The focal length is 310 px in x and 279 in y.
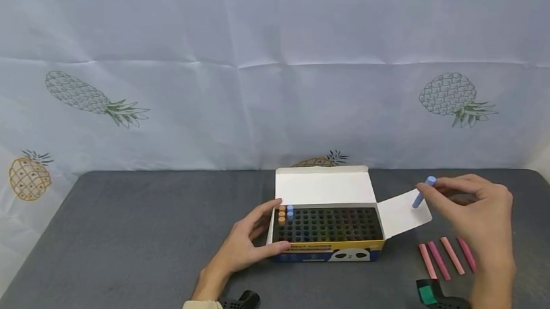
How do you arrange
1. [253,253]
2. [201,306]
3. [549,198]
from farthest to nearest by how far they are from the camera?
1. [549,198]
2. [253,253]
3. [201,306]

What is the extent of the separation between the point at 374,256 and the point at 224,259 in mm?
251

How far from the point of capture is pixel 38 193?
0.699m

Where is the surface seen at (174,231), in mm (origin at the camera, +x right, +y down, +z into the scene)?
(-186, 159, 573)

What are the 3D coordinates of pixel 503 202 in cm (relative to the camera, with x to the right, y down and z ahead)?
(26.3, 6.1, 33.9)

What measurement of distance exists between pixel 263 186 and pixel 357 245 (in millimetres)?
253

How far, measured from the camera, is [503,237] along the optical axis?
0.327 metres

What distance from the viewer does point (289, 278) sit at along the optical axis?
49.5 centimetres

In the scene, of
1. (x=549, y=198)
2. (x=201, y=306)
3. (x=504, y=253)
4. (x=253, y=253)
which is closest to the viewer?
(x=504, y=253)

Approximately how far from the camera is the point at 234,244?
1.587ft

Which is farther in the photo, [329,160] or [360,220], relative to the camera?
[329,160]

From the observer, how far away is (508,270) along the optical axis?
0.317 meters

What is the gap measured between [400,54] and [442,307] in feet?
1.270

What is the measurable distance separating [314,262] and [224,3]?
446 mm

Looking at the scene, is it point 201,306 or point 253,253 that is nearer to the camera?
point 201,306

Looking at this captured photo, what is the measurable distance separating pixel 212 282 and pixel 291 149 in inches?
12.22

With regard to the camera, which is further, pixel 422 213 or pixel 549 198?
pixel 549 198

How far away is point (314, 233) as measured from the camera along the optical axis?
0.488 meters

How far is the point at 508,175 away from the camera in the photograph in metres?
0.651

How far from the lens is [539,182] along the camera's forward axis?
0.629 m

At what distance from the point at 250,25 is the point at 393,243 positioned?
1.476 ft

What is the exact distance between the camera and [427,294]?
35.0 centimetres

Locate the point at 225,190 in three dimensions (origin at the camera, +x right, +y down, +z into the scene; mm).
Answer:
(-104, 85, 649)
